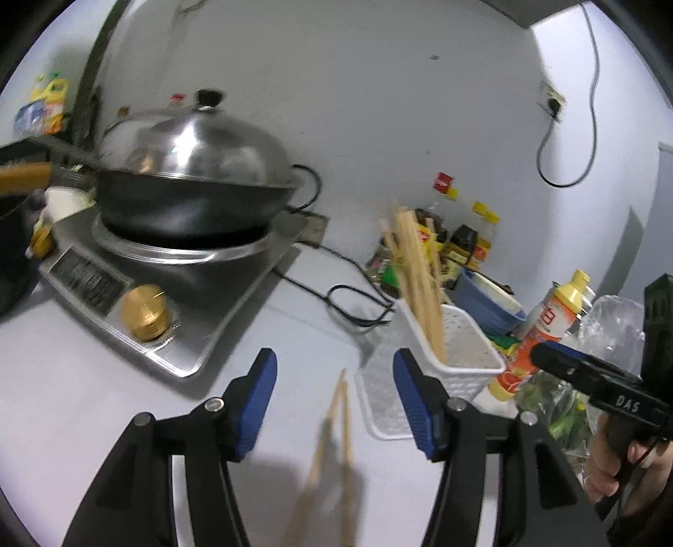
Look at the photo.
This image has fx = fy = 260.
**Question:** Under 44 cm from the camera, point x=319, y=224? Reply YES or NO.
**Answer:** NO.

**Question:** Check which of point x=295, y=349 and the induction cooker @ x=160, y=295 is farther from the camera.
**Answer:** point x=295, y=349

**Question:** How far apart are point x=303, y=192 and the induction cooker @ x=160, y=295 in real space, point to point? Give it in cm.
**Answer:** 45.0

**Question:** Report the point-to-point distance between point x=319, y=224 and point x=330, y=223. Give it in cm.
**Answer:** 2.5

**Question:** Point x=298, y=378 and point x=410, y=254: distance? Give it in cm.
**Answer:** 17.5

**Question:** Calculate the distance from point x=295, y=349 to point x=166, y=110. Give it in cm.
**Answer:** 33.3

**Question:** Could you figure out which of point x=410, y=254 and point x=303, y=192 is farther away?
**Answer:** point x=303, y=192

